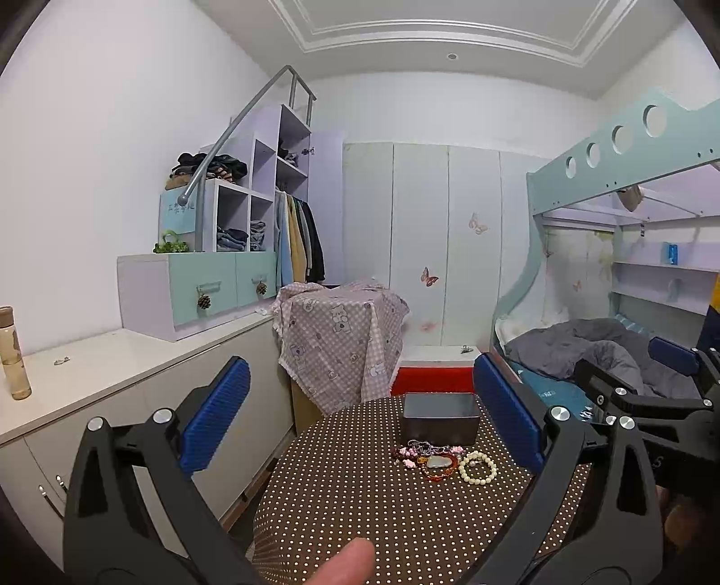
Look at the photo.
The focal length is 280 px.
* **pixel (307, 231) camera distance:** 169.0 cm
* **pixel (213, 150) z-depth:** 91.6 cm
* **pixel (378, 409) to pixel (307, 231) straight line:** 131.3 cm
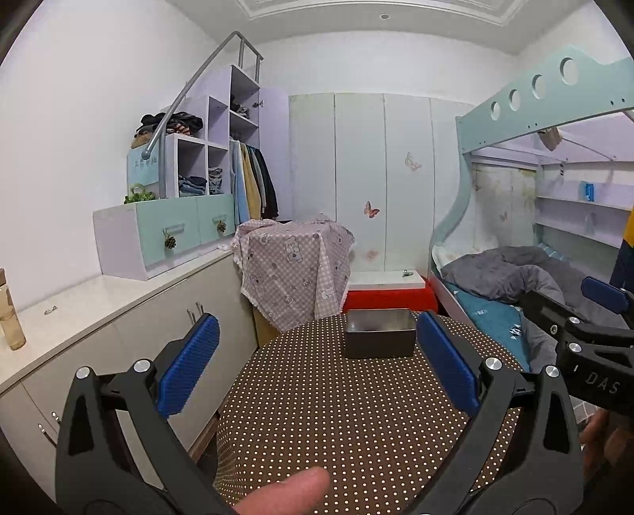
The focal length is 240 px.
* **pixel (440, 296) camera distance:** 155.7 cm
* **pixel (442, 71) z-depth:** 151.9 cm
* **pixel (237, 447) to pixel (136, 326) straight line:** 54.7 cm
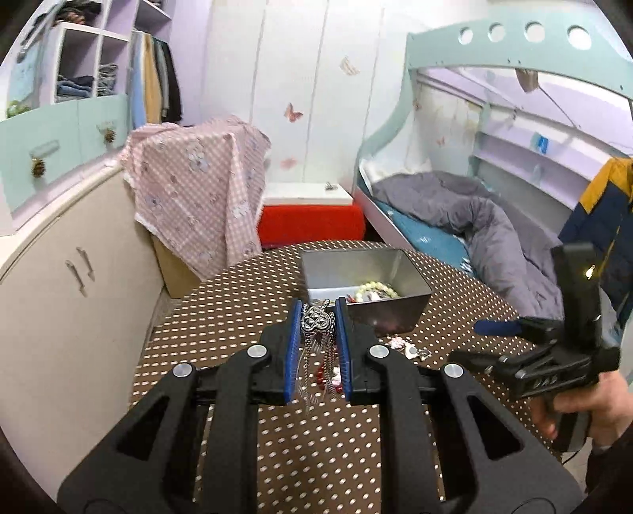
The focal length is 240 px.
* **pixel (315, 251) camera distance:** 29.8 cm
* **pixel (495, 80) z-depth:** 122.4 cm
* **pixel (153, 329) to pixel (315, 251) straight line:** 108.4 cm
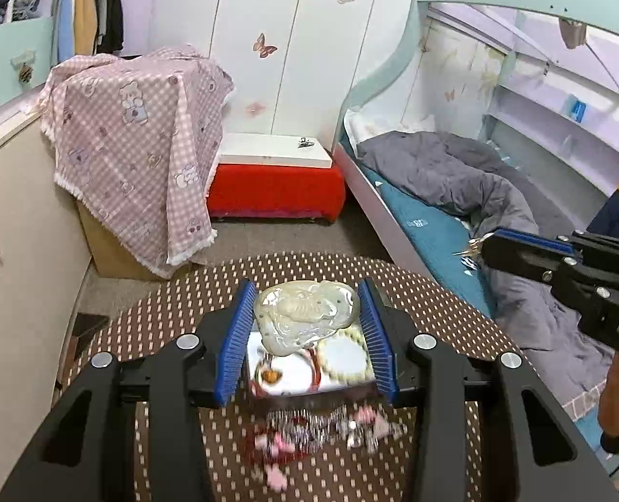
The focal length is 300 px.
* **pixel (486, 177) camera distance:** 98.2 cm
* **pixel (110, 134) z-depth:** 69.8 cm
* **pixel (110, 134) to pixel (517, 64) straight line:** 239.7 cm
